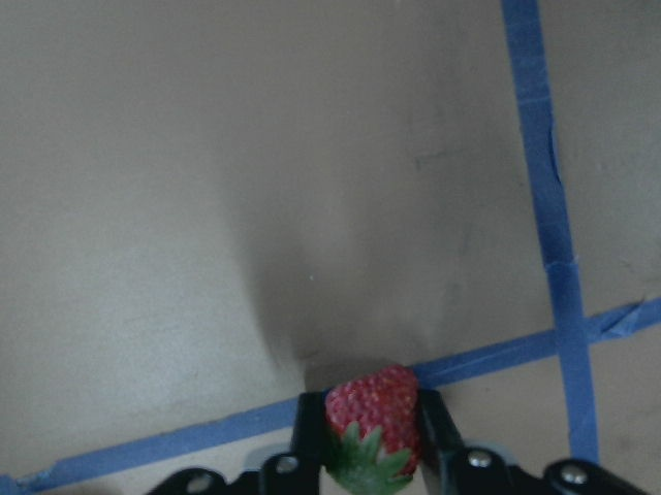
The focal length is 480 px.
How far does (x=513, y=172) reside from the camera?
0.141m

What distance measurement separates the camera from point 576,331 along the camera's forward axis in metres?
0.156

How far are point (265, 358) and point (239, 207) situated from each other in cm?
4.8

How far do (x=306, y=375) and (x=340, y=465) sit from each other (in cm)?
3.3

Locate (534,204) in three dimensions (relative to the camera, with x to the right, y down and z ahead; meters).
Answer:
(0.061, -0.013, 0.144)

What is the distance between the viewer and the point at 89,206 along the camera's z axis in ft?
0.446

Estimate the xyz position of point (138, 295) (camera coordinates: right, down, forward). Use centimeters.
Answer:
(-5.8, 1.4, 14.3)

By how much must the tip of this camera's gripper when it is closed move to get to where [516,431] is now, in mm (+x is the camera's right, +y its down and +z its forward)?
(51, 5, 3)

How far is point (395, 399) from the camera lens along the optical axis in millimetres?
133

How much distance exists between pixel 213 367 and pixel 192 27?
9.9 cm

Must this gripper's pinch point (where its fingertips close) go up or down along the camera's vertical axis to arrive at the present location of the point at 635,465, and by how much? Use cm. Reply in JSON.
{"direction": "down", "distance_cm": 2.0}

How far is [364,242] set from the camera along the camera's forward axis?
144mm

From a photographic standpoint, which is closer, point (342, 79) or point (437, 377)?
point (342, 79)

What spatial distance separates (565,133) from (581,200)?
2.1cm

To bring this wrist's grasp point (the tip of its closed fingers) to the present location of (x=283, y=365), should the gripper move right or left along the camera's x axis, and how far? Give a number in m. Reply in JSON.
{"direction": "left", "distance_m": 0.028}

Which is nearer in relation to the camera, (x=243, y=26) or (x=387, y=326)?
(x=243, y=26)

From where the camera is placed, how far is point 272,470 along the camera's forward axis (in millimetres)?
110

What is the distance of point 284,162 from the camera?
136mm

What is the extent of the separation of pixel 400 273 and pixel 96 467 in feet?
0.388

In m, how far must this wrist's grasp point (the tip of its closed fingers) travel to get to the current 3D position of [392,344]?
0.029

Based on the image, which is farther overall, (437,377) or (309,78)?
(437,377)

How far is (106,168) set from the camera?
134 millimetres

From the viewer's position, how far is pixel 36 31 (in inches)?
4.87

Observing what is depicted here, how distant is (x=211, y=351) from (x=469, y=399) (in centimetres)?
8.6

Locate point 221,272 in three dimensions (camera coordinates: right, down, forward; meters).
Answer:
(-0.033, 0.007, 0.143)
